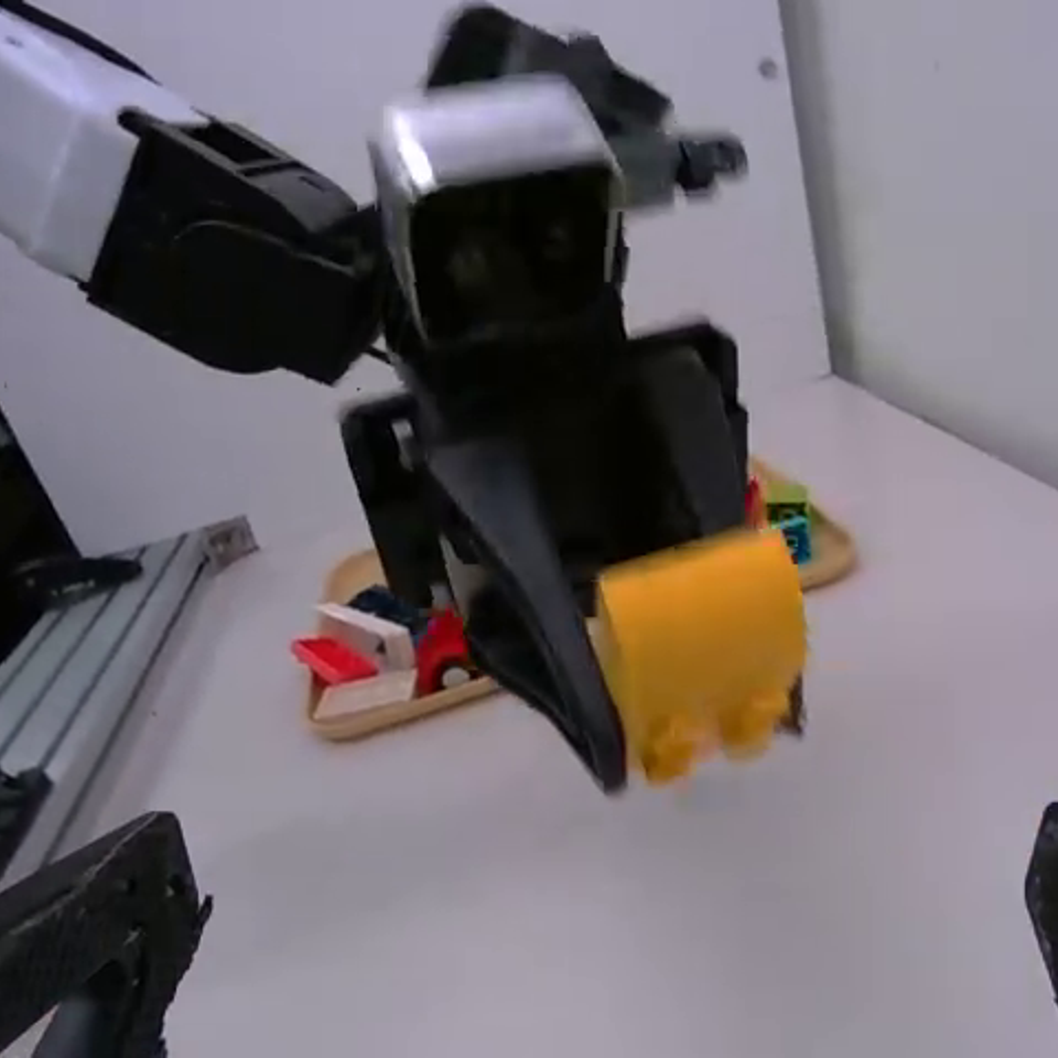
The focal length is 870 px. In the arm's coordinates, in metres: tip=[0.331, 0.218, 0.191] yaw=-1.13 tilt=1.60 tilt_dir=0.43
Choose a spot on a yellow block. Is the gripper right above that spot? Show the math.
Yellow block: at (699, 633)
Where the gripper would land: below the image
Gap right in the image ~ 0.014 m
Gap up in the image ~ 0.044 m
Image right, in the arm's axes = (cos(yaw), sin(yaw)) = (cos(-1.13), sin(-1.13)) = (0.427, -0.904)
Image up, in the arm's axes = (-sin(yaw), cos(yaw)) = (0.904, 0.427)
Move = gap right * image right + gap up * image up = 0.014 * (0.427, -0.904) + 0.044 * (0.904, 0.427) = (0.046, 0.006) m
Target = tip + move = (0.331, 0.218) + (0.046, 0.006) = (0.377, 0.224) m
Length of the move = sqrt(0.046**2 + 0.006**2) = 0.046 m
Lined up (within 0.02 m)? 0.046 >= 0.02, so no
